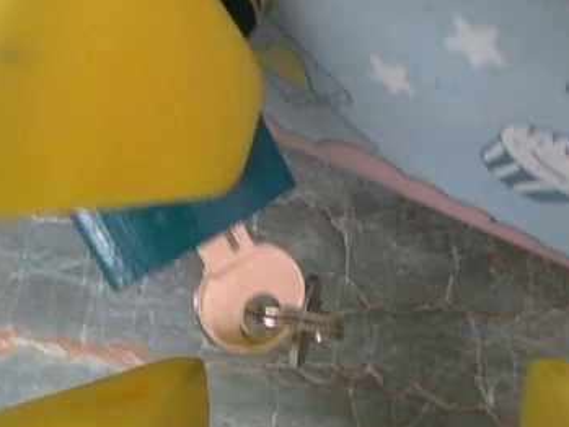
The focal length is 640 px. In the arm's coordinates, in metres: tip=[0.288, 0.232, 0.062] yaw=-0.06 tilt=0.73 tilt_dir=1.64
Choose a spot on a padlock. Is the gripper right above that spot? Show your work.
Padlock: at (181, 217)
Spot straight below the gripper: (391, 369)
Gap right in the picture ≈ -0.017 m
Gap up in the picture ≈ 0.020 m
Picture right, in the arm's axes = (cos(yaw), sin(yaw)) = (cos(-0.06), sin(-0.06)) = (0.998, -0.060)
Picture up, in the arm's axes = (-sin(yaw), cos(yaw)) = (0.060, 0.998)
Move = gap right * picture right + gap up * picture up = -0.017 * (0.998, -0.060) + 0.020 * (0.060, 0.998) = (-0.016, 0.021) m
Target = tip + move = (0.288, 0.232) + (-0.016, 0.021) = (0.272, 0.253) m
Distance to move = sqrt((-0.016)^2 + 0.021^2) = 0.026 m
Lined up (within 0.02 m)? 0.026 >= 0.02, so no
